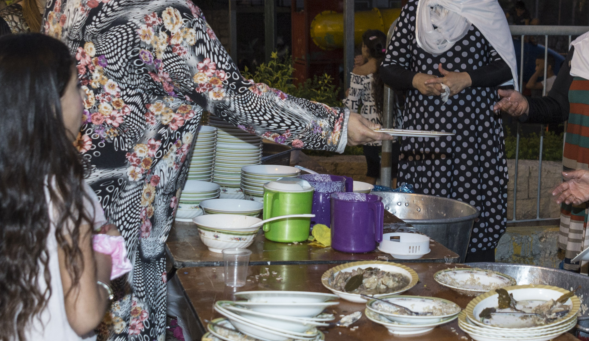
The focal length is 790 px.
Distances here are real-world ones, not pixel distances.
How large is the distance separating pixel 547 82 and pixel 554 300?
7953 millimetres

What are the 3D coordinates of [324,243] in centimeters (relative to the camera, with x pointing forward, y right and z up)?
(270, 10, -25)

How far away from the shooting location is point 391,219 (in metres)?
2.99

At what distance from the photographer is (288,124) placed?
2.49m

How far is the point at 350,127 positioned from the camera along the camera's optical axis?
254cm

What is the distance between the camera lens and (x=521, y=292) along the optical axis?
2.12 m

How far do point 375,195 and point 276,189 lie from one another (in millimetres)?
339

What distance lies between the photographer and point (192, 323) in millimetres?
4007

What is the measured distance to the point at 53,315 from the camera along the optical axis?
1743mm

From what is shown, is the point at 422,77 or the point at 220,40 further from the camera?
the point at 220,40

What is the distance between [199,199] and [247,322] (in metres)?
1.40

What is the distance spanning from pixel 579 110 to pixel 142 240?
7.25 feet

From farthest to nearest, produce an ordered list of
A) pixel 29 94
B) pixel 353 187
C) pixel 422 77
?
pixel 422 77 > pixel 353 187 > pixel 29 94

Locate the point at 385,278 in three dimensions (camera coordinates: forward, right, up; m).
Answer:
(2.27, 0.26, -0.31)

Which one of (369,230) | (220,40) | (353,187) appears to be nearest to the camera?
(369,230)

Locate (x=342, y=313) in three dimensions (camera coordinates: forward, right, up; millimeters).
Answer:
(2071, 126, -369)

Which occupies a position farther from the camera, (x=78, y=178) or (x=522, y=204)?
(x=522, y=204)

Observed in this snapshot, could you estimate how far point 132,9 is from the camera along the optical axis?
2324mm

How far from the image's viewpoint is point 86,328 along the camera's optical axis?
68.5 inches

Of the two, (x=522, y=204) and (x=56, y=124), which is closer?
(x=56, y=124)

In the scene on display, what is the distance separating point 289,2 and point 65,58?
12474mm

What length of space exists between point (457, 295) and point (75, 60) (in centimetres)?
126

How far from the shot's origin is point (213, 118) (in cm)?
408
